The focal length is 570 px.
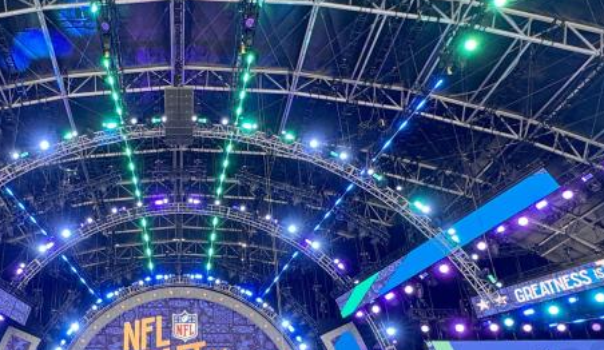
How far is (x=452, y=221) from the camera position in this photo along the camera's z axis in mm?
19449

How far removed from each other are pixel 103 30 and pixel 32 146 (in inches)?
316

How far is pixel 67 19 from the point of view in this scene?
15.5 metres

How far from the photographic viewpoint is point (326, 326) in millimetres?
27420

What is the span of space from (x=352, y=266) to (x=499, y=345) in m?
6.52

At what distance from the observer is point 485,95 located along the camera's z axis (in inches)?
754

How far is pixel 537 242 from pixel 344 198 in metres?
9.95

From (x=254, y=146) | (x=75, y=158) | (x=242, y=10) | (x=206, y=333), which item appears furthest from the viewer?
(x=206, y=333)

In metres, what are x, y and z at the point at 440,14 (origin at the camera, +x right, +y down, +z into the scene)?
(3.24, -3.90, 15.89)

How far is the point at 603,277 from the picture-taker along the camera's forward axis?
57.7ft

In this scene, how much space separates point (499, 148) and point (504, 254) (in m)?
7.95

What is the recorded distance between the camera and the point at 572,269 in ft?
60.0

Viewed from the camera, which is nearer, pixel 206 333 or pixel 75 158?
pixel 75 158

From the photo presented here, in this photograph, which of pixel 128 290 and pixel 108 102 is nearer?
pixel 108 102

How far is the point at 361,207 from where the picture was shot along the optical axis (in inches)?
975

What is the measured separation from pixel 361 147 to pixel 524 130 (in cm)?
514

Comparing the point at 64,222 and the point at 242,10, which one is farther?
the point at 64,222

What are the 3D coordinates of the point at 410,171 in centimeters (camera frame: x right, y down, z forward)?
(383, 0, 2274)

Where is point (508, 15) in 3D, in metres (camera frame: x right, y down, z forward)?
(5.08, -3.98, 16.81)

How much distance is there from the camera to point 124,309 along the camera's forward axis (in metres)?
27.6

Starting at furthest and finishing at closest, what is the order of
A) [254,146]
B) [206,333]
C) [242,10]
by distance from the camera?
[206,333] > [254,146] > [242,10]

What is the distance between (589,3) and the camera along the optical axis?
1596 cm

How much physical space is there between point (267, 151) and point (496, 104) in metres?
6.92
